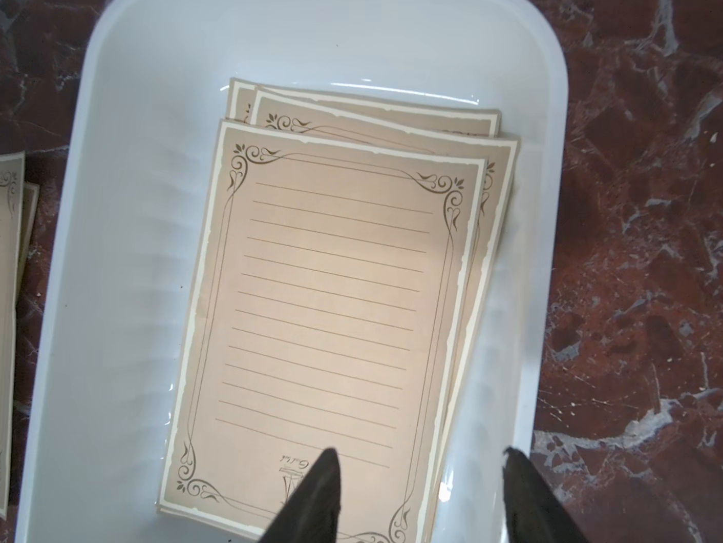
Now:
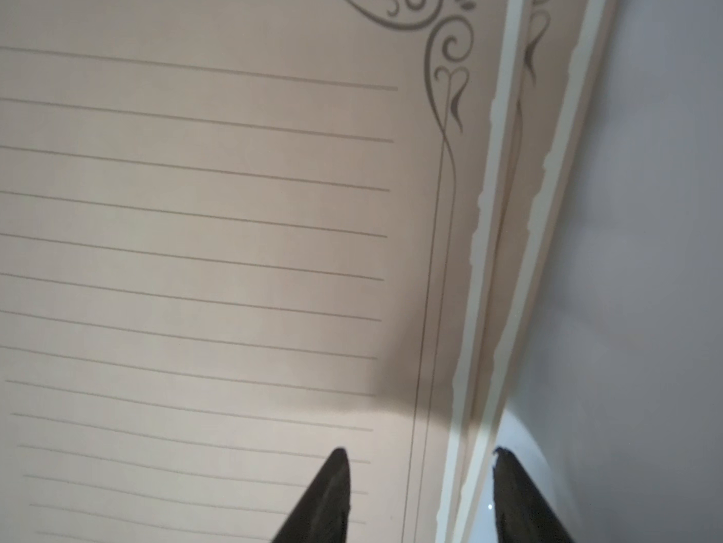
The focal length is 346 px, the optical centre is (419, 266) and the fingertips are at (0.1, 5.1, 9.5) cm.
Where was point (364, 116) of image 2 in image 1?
[419, 222]
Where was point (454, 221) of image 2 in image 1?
[452, 267]
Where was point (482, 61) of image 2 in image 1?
[465, 206]
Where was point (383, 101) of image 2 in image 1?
[426, 217]
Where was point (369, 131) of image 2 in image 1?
[420, 228]
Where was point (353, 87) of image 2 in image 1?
[415, 211]
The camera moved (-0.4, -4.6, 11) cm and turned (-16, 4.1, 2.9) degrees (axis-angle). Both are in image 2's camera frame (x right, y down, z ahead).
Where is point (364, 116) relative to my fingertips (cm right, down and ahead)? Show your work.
In image 1: (419, 222)
Lens distortion: small
With the camera's turn undone = (419, 222) rotated by (16, -4.1, -2.9) degrees = (388, 118)
Shift in x = 388 - 364 = 24 px
Pixels from centre = 388 - 419 = -31 px
Depth = (focal length · move right - pixels from centre · move ahead) / shift = (346 · (-0.4) - (-31) · 11) / 24 = (-138.4 - (-341)) / 24 = 202.6 / 24 = 8.4 cm
Right of the camera ≈ -1.3 cm
Down from the camera ≈ -3.4 cm
Offset = (right, down, depth) - fingertips = (-1.3, -3.4, 8.4) - (0.1, 5.1, 9.5) = (-1.4, -8.5, -1.1) cm
If I closed now, would that point be between the fingertips? no
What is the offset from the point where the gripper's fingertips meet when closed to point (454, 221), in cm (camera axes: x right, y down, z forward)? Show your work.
In image 1: (452, 267)
Lens distortion: small
With the camera's turn undone = (452, 267) rotated by (16, -4.1, -2.9) degrees = (425, 167)
Shift in y = 167 - 221 = -54 px
Pixels from centre = 167 - 266 = -99 px
Depth = (focal length · move down - pixels from centre · move ahead) / shift = (346 · (-4.6) - (-99) · 11) / (-54) = (-1591.6 - (-1089)) / (-54) = -502.6 / (-54) = 9.3 cm
Right of the camera = (x - centre x) · depth / focal length = (454 - 419) · 9.3 / 346 = 0.9 cm
Down from the camera = (y - centre y) · depth / focal length = (221 - 266) · 9.3 / 346 = -1.2 cm
Offset = (right, down, depth) - fingertips = (0.9, -1.2, 9.3) - (0.1, 5.1, 9.5) = (0.8, -6.3, -0.2) cm
If I closed now, would that point be between the fingertips? no
